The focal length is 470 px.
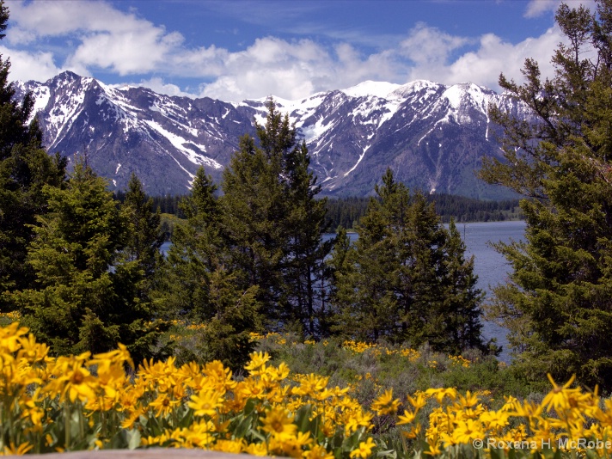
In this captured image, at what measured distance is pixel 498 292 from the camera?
14.0 m

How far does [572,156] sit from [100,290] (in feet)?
33.9

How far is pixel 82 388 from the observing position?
5.14 feet

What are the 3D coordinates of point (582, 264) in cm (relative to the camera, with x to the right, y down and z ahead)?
(614, 77, 1017)

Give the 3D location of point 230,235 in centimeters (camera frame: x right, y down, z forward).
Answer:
(-326, 28, 2036)

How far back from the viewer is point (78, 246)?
860 centimetres

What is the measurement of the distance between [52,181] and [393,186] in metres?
15.7

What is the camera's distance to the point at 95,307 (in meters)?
8.62

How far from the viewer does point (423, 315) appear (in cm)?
1949

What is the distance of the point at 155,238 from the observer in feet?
90.2

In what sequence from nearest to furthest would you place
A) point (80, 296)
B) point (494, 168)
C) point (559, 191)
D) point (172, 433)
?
point (172, 433) < point (80, 296) < point (559, 191) < point (494, 168)

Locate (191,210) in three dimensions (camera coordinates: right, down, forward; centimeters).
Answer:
(-592, -100, 2423)

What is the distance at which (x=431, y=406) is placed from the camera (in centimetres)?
733

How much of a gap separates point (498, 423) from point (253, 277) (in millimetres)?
18129

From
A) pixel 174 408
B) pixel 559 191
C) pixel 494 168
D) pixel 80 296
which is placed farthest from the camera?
pixel 494 168

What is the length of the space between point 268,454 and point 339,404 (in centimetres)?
99

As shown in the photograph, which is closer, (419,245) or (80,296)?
(80,296)

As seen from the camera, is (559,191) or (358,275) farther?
(358,275)

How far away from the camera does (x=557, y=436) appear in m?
2.56

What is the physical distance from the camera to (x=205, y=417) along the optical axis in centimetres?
225

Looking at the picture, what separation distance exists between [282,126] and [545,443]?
801 inches

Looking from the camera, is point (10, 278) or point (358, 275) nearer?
point (10, 278)

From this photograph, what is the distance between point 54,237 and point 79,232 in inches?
17.7
